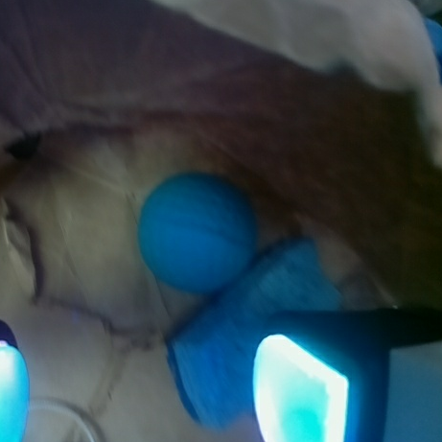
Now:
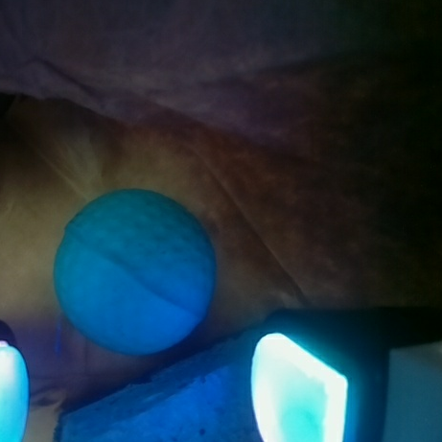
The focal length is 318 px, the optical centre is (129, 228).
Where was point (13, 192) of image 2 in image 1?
[68, 205]
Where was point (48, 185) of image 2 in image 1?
[91, 191]
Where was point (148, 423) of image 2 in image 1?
[228, 322]
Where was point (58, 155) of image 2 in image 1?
[90, 166]
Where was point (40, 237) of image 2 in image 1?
[101, 230]
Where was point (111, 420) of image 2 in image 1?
[204, 329]
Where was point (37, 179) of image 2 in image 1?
[81, 189]
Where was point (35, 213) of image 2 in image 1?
[90, 214]
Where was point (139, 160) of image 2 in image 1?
[150, 148]
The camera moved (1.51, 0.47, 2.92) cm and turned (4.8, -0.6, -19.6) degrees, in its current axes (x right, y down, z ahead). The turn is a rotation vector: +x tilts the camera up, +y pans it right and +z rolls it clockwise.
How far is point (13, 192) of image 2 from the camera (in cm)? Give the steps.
Same point in image 1: (68, 205)
Lens distortion: small
Without the rotation = (68, 205) rotated by (-4.8, 0.6, 19.6) degrees = (78, 213)
Disparity in x = 78 - 13 = 65 px
Pixels from centre = 78 - 129 = -51 px
Depth = (focal length · move right - pixels from centre · move ahead) / disparity = (318 · 1.51 - (-51) · 2.92) / 65 = (480.18 - (-148.92)) / 65 = 629.1 / 65 = 9.7 cm
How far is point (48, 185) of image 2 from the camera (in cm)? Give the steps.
Same point in image 1: (91, 191)
Lens distortion: small
Without the rotation = (91, 191) rotated by (-4.8, 0.6, 19.6) degrees = (105, 207)
Disparity in x = 105 - 48 = 57 px
Pixels from centre = 105 - 129 = -24 px
Depth = (focal length · move right - pixels from centre · move ahead) / disparity = (318 · 1.51 - (-24) · 2.92) / 57 = (480.18 - (-70.08)) / 57 = 550.26 / 57 = 9.7 cm
